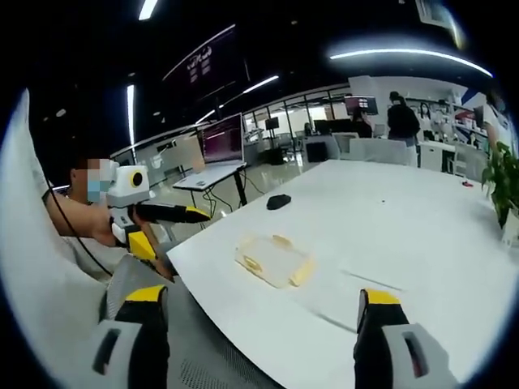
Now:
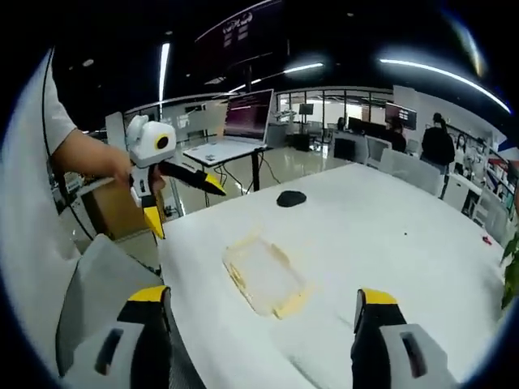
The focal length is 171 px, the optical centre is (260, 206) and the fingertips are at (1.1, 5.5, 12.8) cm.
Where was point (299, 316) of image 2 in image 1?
[312, 280]
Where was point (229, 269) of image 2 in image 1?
[243, 263]
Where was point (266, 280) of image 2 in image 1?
[276, 262]
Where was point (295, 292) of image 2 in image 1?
[303, 263]
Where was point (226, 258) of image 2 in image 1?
[238, 257]
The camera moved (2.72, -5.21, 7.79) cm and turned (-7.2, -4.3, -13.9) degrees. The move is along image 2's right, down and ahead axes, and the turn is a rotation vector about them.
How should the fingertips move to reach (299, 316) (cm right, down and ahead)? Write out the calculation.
Match in image 1: (312, 280)
Lens distortion: too large to triangulate
Depth ≈ 23.4 cm
Right of the camera ≈ 6.4 cm
Down from the camera ≈ 18.1 cm
From the fingertips = (right, down, depth) - fingertips = (6.4, 18.1, 23.4) - (1.1, 5.5, 12.8) = (5.3, 12.6, 10.6) cm
If I closed now, would that point be between the fingertips? no
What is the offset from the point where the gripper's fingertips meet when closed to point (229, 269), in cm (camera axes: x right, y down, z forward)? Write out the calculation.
Match in image 1: (243, 263)
Lens distortion: small
Without the rotation = (243, 263) rotated by (7.2, 4.3, 13.9) degrees = (246, 236)
Parallax in y = 236 - 269 = -33 px
Pixels from centre = 236 - 206 = 30 px
Depth = (focal length × move down - pixels from centre × move ahead) / parallax = (171 × (-5.21) - 30 × 7.79) / (-33) = (-890.91 - 233.7) / (-33) = -1124.61 / (-33) = 34.1 cm
Right of the camera ≈ -6.6 cm
Down from the camera ≈ 13.4 cm
From the fingertips = (right, down, depth) - fingertips = (-6.6, 13.4, 34.1) - (1.1, 5.5, 12.8) = (-7.7, 7.9, 21.3) cm
If I closed now, would that point be between the fingertips? no
